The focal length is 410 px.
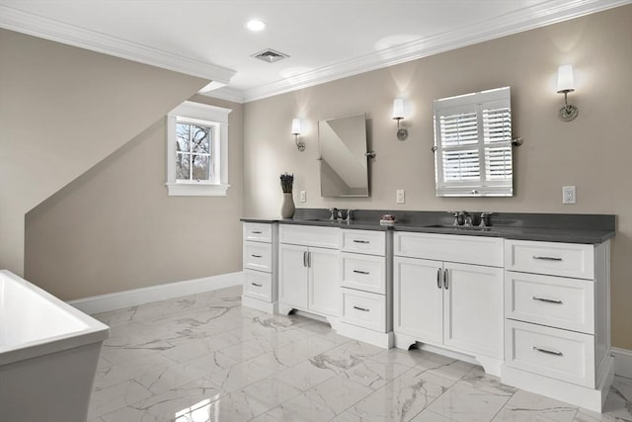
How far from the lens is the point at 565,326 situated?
226cm

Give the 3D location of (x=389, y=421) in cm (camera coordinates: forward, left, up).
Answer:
(207, -37, -106)

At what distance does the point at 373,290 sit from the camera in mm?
3154

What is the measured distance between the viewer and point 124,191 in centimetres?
421

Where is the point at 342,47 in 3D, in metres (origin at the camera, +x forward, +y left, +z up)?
(3.64, -0.23, 1.44)

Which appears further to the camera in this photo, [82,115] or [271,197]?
[271,197]

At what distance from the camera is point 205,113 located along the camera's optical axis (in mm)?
4879

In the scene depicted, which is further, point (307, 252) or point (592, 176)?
point (307, 252)

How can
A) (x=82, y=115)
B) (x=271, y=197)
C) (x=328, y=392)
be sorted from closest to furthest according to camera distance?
1. (x=328, y=392)
2. (x=82, y=115)
3. (x=271, y=197)

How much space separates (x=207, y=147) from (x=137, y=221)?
49.5 inches

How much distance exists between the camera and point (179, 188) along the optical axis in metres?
4.65

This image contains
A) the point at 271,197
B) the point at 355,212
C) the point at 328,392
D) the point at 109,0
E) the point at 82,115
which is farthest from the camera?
the point at 271,197

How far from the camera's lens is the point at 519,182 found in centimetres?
299

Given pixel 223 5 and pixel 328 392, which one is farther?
pixel 223 5

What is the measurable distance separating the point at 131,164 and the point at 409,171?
2.80m

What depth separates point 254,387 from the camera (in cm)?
244

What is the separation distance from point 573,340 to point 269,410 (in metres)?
1.68

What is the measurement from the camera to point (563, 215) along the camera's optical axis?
2797mm

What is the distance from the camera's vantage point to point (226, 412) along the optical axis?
7.06 ft

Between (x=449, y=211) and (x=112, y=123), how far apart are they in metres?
2.93

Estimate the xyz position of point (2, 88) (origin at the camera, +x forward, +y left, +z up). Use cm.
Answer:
(296, 225, 88)

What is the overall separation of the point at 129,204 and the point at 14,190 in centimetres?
127

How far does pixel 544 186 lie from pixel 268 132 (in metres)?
3.09
